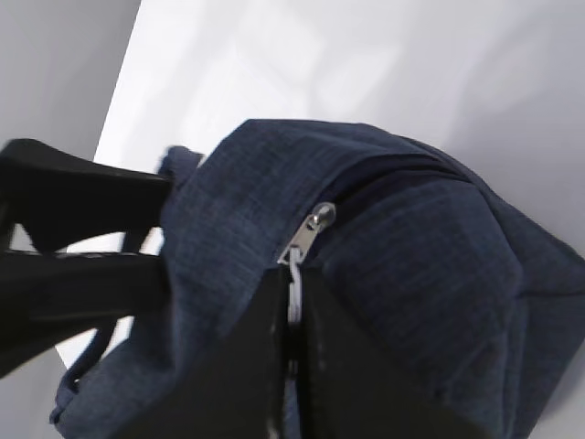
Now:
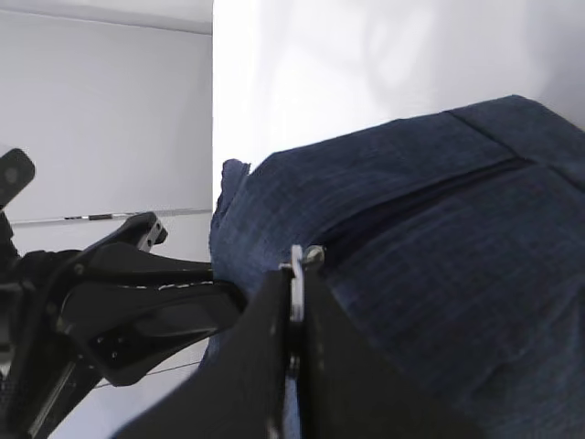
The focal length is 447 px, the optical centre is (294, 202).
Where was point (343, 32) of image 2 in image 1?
[299, 29]
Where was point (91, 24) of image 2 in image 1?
out of view
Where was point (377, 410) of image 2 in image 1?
on the gripper
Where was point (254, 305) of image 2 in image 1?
on the gripper
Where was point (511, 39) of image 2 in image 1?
[468, 90]
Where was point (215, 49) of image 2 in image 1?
out of view
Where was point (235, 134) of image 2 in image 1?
[145, 97]
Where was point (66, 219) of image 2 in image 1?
out of view
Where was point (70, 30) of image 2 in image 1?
out of view
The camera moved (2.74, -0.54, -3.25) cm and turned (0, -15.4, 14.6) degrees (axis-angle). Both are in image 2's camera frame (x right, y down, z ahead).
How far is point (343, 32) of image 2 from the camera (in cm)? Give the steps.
Match in image 1: (299, 29)
Lens distortion: small
Without the rotation = (299, 29) rotated by (0, 15.4, -14.6) degrees = (375, 13)
Disparity in x = 375 - 343 = 32 px
Pixels from centre = 375 - 294 = 81 px
Depth = (focal length · move right - pixels from centre · move ahead) / disparity = (447 · 2.74 - 81 · (-3.25)) / 32 = (1224.78 - (-263.25)) / 32 = 1488.03 / 32 = 46.5 cm
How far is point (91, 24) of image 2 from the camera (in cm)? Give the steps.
Match in image 1: out of view, so can't triangulate
Depth ≈ 100.6 cm
